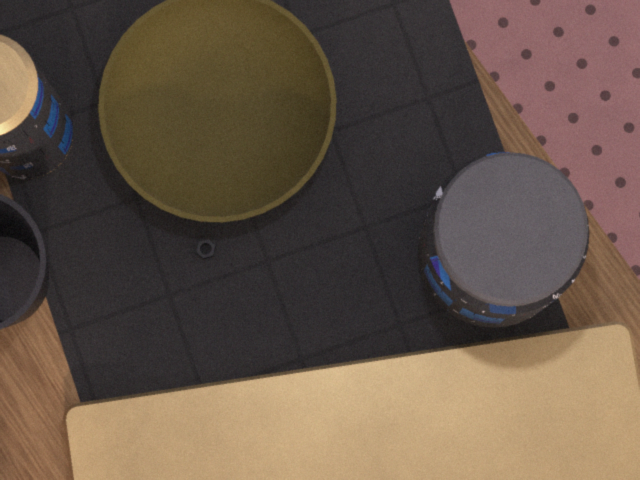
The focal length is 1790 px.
Quick check: how far is the jar near (502,239) from the bowl near (217,107) (millimetres)?
Answer:
204 mm
From where this photo was taken, how far away is the jar near (502,239) (millimetres)?
Answer:
894 mm
Range to the bowl near (217,107) (millimetres)?
Answer:
1012 mm
If I'm looking through this camera, how far away is pixel (614,88) (millimetres)?
Answer:
1895 mm
Estimate how far from the lens pixel (390,418) is. Answer in millimetres.
Answer:
982 mm
